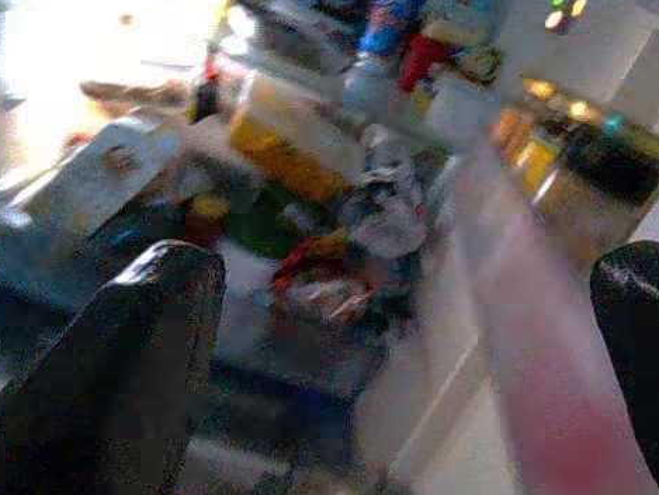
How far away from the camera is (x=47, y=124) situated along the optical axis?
0.636m

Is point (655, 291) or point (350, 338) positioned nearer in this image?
point (655, 291)

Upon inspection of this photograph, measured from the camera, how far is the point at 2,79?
547mm

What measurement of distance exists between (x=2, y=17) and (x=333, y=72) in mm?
310

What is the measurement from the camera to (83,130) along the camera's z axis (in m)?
0.663

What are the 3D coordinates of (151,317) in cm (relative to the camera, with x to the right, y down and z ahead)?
(-2.2, 0.9, 7.3)

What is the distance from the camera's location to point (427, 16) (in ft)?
2.395

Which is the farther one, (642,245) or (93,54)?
(93,54)

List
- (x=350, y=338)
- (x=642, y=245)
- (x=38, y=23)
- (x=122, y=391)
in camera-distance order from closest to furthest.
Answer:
(x=122, y=391), (x=642, y=245), (x=38, y=23), (x=350, y=338)

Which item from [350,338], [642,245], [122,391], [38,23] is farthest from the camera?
[350,338]

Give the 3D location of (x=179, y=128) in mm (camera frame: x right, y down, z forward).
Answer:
(-160, -128, 618)

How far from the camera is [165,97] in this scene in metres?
0.605

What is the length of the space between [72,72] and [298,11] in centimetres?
28.9

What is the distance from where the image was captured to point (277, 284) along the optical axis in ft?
2.137

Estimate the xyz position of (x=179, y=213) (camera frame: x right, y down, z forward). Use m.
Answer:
(-0.166, -0.039, 0.646)

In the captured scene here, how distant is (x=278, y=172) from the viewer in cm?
64.5

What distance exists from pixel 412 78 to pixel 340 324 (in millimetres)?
345

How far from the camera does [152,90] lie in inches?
23.44

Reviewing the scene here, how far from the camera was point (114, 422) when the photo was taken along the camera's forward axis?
65 millimetres

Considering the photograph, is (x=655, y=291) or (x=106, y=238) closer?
(x=655, y=291)

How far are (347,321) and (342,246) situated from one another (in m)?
0.088

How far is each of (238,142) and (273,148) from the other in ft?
0.127

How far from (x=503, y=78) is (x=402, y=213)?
21.0cm
